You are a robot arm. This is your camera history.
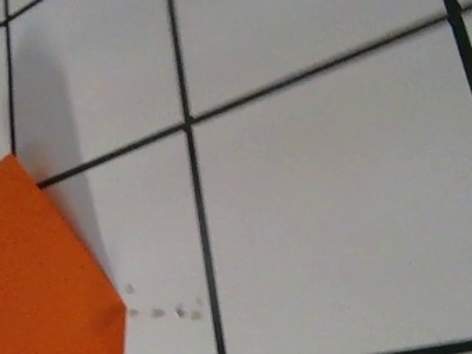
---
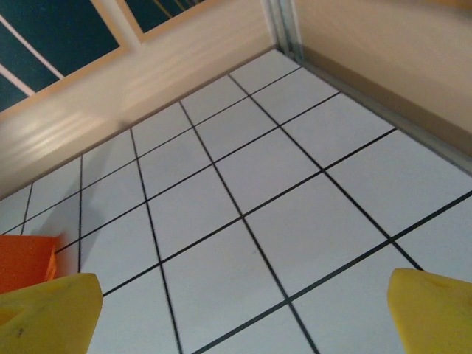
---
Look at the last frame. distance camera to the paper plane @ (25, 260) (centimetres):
34
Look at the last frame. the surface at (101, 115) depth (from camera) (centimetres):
52
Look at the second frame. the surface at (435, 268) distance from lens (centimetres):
22
